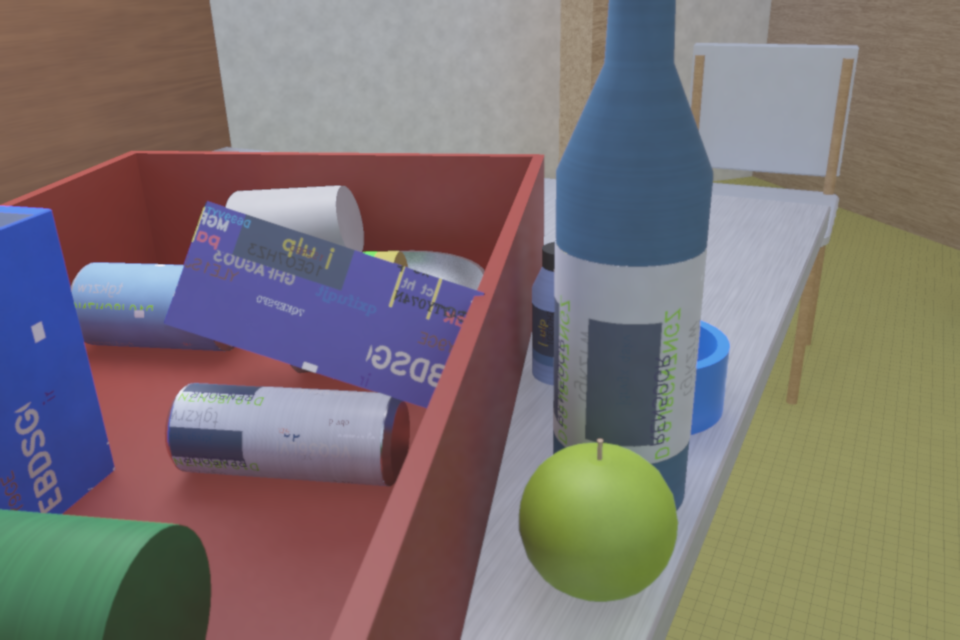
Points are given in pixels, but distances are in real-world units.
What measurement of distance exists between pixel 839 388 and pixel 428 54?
2.162 metres

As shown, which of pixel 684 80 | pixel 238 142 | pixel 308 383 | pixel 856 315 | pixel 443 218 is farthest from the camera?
pixel 684 80

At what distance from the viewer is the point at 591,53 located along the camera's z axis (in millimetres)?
3030

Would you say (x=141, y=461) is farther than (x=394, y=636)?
Yes

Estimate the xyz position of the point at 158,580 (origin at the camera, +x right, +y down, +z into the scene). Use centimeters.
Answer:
(-11.6, 9.4, 29.6)

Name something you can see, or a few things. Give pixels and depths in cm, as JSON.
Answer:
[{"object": "box", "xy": [318, 305], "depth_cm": 42.9}]

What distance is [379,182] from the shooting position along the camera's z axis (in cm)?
75.9

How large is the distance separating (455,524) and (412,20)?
3.326m

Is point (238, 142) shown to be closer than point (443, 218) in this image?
No

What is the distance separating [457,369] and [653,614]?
0.151 meters

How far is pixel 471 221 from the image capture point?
761 millimetres

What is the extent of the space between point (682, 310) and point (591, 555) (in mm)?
125

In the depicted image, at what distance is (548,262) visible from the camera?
1.851ft

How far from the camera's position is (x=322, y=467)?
459 mm

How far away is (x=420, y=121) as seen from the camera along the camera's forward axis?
3.559 meters

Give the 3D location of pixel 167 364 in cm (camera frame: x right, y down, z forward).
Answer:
(-24.1, 3.4, 63.2)

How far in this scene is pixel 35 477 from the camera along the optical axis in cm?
44.1

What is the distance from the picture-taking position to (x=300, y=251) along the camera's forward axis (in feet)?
1.408
